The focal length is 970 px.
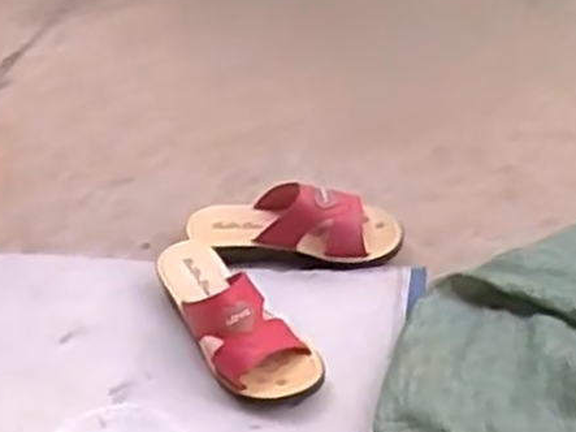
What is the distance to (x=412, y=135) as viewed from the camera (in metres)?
1.163

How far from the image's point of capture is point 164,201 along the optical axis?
1136mm

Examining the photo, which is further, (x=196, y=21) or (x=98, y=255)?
(x=196, y=21)

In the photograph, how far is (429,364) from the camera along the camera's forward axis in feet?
2.978

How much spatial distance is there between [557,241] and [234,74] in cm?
51.0

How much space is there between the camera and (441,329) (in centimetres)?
94.4

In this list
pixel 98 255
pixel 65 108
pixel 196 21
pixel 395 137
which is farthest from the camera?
pixel 196 21

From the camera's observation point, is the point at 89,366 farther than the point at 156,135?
No

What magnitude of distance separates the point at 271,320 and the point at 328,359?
68 millimetres

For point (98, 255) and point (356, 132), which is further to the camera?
point (356, 132)

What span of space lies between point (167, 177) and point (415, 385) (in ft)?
1.432

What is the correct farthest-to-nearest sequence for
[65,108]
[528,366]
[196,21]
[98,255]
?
1. [196,21]
2. [65,108]
3. [98,255]
4. [528,366]

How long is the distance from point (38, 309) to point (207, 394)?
8.55 inches

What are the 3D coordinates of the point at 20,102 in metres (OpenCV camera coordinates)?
(-0.366, -0.155, 1.326)

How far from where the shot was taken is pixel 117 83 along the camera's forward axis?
52.67 inches

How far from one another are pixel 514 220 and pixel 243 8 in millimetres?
605

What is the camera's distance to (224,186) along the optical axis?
1151 mm

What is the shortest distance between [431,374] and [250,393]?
170 mm

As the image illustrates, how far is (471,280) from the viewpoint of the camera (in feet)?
3.195

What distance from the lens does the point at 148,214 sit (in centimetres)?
112.9

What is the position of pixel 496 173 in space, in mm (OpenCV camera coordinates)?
(237, -48, 1101)

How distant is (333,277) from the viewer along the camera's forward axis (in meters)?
1.010

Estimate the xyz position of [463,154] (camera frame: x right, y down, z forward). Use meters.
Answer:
(0.206, -0.073, 1.135)
